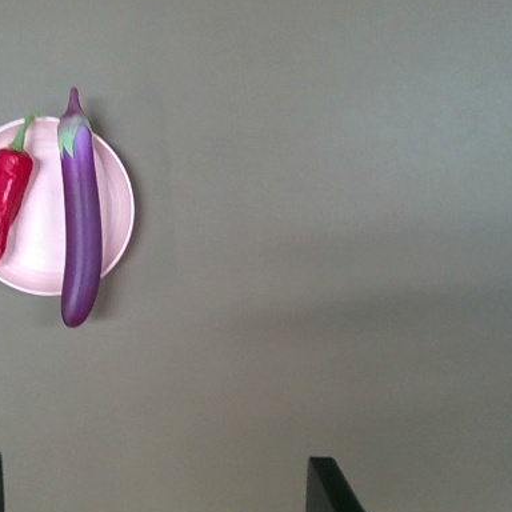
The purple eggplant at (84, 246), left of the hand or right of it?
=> left
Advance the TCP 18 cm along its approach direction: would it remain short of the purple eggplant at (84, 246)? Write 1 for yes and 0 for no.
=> 1
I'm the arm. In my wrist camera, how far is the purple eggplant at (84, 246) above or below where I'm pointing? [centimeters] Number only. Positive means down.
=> -7.7
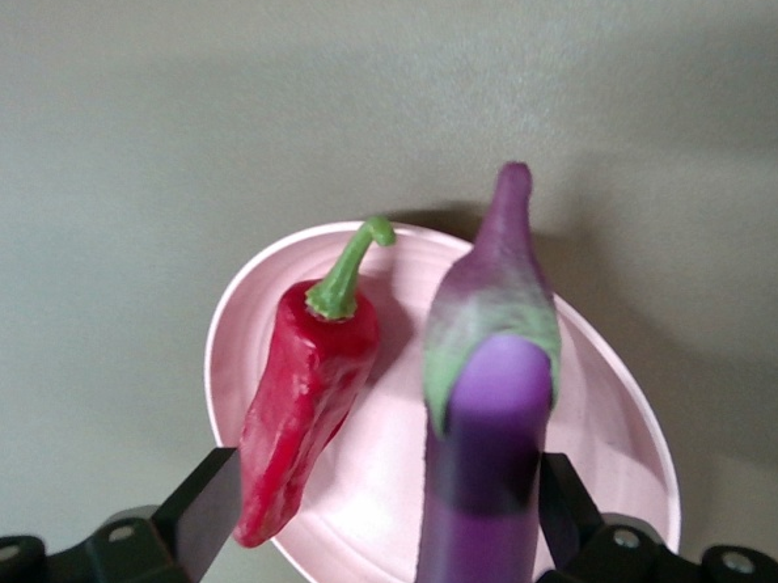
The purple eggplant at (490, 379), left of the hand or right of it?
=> right
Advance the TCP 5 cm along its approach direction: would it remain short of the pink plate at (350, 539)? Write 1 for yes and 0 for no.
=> 1
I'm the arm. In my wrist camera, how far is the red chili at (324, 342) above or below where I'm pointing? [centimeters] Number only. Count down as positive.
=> -4.3
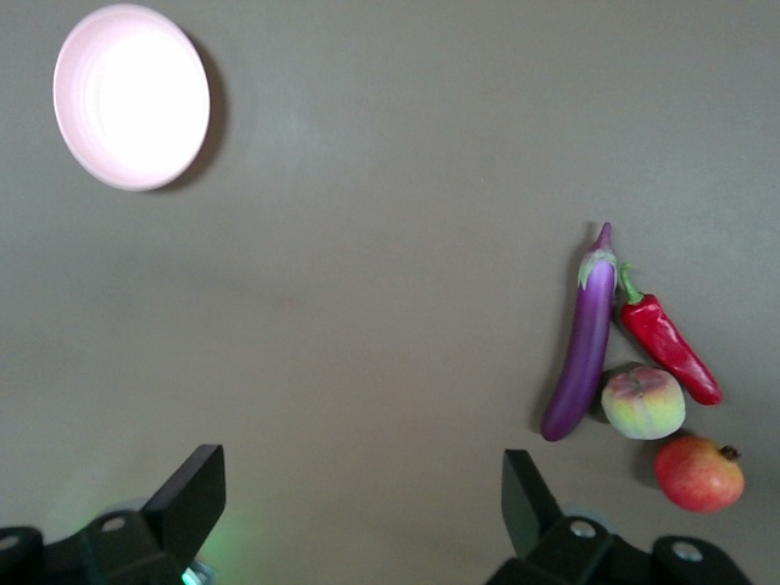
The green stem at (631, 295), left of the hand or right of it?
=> right
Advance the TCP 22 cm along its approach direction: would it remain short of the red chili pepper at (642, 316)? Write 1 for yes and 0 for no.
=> 1
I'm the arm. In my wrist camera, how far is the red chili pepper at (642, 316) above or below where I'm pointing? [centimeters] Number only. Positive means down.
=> -1.3
